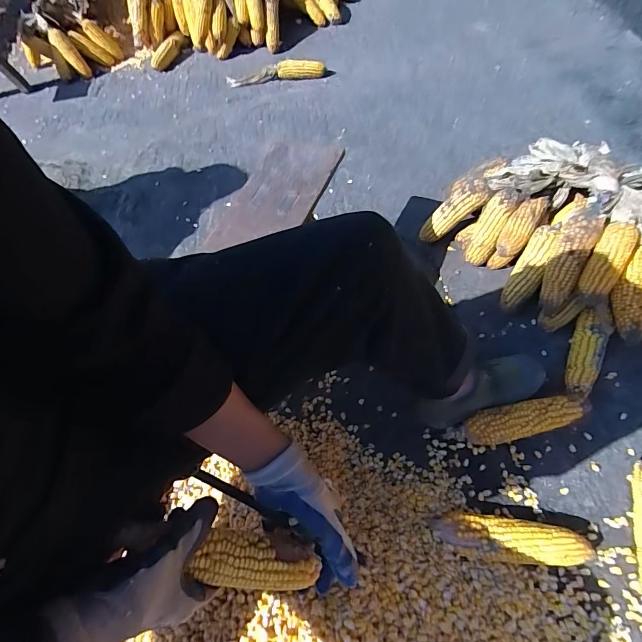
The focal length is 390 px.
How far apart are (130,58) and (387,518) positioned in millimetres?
1779

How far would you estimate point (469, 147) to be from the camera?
1.078m

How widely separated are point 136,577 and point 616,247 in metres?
0.789

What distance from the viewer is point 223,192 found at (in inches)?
40.31

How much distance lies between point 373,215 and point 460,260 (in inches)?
21.04

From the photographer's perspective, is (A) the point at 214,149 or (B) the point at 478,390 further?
(A) the point at 214,149

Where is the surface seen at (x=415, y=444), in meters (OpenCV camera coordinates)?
(0.164, 0.213, 0.667)

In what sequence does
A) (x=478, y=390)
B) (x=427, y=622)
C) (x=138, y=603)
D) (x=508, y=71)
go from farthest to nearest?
(x=508, y=71) → (x=478, y=390) → (x=427, y=622) → (x=138, y=603)

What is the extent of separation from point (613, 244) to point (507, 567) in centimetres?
54.0

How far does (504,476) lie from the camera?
2.079 feet

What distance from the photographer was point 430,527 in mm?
565

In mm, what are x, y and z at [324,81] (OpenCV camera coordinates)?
(12, -835, 1342)

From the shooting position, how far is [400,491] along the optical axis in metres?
0.616

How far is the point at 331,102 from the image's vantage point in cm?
124.2

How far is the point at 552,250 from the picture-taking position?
712mm

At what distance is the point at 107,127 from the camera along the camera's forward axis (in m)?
1.257

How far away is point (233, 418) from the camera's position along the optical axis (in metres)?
0.324

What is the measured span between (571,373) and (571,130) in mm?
797

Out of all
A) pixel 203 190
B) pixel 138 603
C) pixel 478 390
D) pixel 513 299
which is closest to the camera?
pixel 138 603

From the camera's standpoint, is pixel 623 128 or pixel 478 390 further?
pixel 623 128

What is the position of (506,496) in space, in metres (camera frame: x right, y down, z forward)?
(0.298, 0.281, 0.618)

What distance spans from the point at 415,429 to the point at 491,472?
0.136m

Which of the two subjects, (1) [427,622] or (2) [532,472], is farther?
(2) [532,472]
